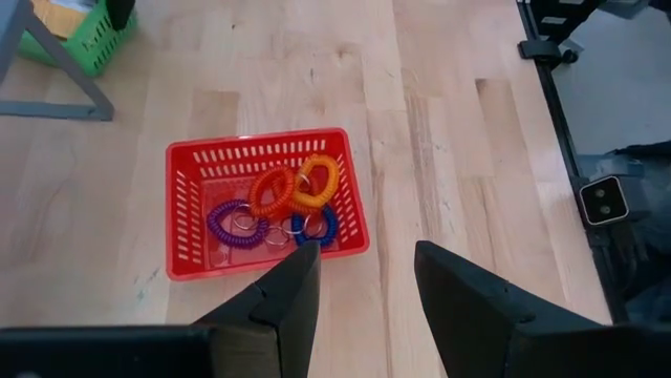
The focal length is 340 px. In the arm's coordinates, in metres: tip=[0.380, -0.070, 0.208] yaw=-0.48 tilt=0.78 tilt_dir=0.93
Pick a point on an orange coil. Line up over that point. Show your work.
Orange coil: at (280, 172)
Where the gripper would land: (314, 309)
Gap right in the image ≈ -0.037 m
Gap up in the image ≈ 0.121 m
Image right, in the arm's axes = (cos(yaw), sin(yaw)) = (cos(-0.48), sin(-0.48)) = (0.887, -0.462)
Image up, in the arm's axes = (-sin(yaw), cos(yaw)) = (0.462, 0.887)
Move = gap right × image right + gap up × image up = -0.037 × (0.887, -0.462) + 0.121 × (0.462, 0.887) = (0.023, 0.124) m
New position = tip + move = (0.380, -0.070) + (0.023, 0.124) = (0.403, 0.054) m
Distance to move = √(0.023² + 0.124²) = 0.126 m
Lined up before the move (within 0.02 m)? 0.126 ≥ 0.02, so no
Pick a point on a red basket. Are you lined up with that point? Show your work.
Red basket: at (213, 166)
Where the gripper would land: (314, 309)
Gap right in the image ≈ -0.098 m
Gap up in the image ≈ 0.121 m
Image right, in the arm's axes = (cos(yaw), sin(yaw)) = (cos(-0.48), sin(-0.48)) = (0.887, -0.462)
Image up, in the arm's axes = (-sin(yaw), cos(yaw)) = (0.462, 0.887)
Move = gap right × image right + gap up × image up = -0.098 × (0.887, -0.462) + 0.121 × (0.462, 0.887) = (-0.031, 0.153) m
New position = tip + move = (0.380, -0.070) + (-0.031, 0.153) = (0.349, 0.083) m
Distance to move = √((-0.031)² + 0.153²) = 0.156 m
Lined up (within 0.02 m)? 0.156 ≥ 0.02, so no
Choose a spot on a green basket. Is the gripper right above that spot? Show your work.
Green basket: at (94, 42)
Where the gripper would land: (314, 309)
Gap right in the image ≈ -0.230 m
Gap up in the image ≈ 0.248 m
Image right, in the arm's axes = (cos(yaw), sin(yaw)) = (cos(-0.48), sin(-0.48)) = (0.887, -0.462)
Image up, in the arm's axes = (-sin(yaw), cos(yaw)) = (0.462, 0.887)
Move = gap right × image right + gap up × image up = -0.230 × (0.887, -0.462) + 0.248 × (0.462, 0.887) = (-0.089, 0.326) m
New position = tip + move = (0.380, -0.070) + (-0.089, 0.326) = (0.291, 0.256) m
Distance to move = √((-0.089)² + 0.326²) = 0.338 m
Lined up (within 0.02 m)? 0.338 ≥ 0.02, so no
